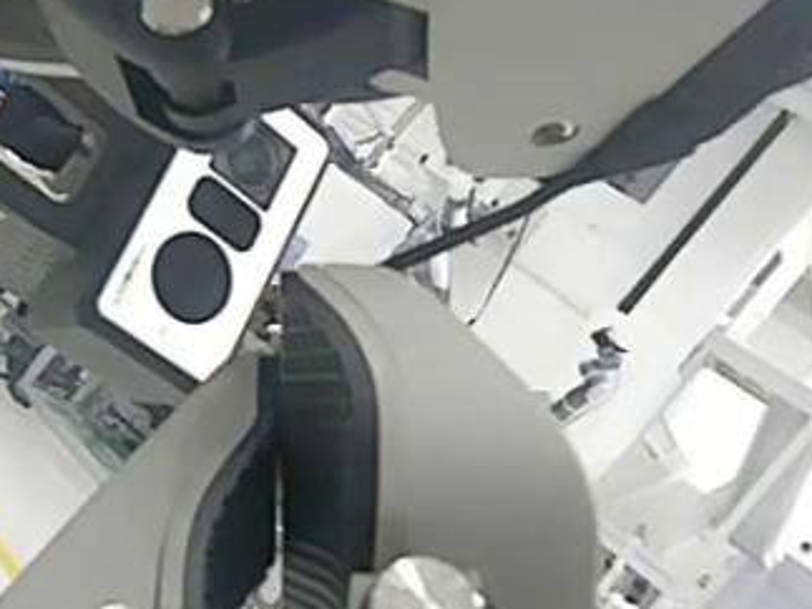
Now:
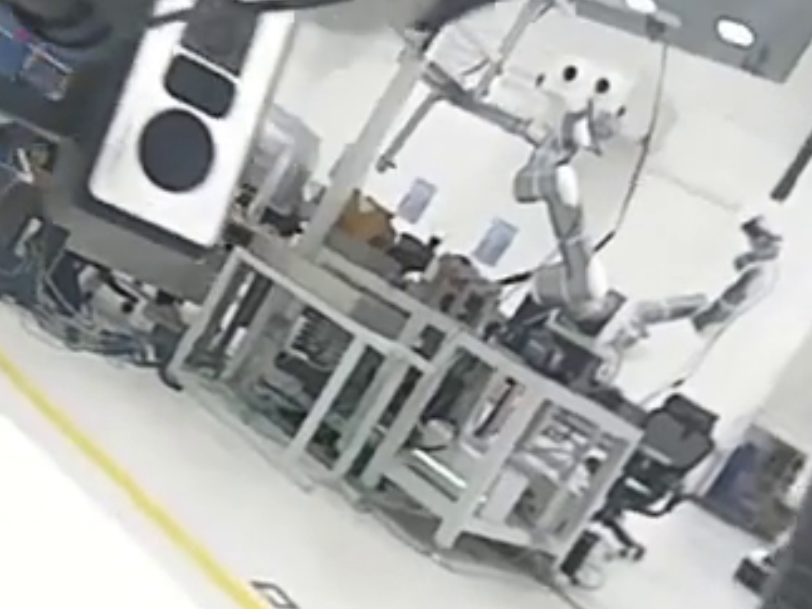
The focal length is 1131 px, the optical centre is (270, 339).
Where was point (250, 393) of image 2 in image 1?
[94, 420]
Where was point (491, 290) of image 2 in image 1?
hidden
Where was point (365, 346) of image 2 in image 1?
hidden
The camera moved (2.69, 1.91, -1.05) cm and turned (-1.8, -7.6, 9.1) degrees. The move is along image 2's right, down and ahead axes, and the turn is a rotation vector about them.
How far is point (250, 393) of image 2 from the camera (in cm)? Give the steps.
In image 1: (94, 420)
Lens distortion: small
Corrected for the turn = (94, 420) rotated by (1.8, 7.6, -9.1) degrees = (257, 398)
Parallax in x = 257 - 250 = 7 px, too small to triangulate
Depth ≈ 439.6 cm
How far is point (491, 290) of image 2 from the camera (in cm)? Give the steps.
In image 1: hidden, so can't triangulate
Depth ≈ 428.5 cm
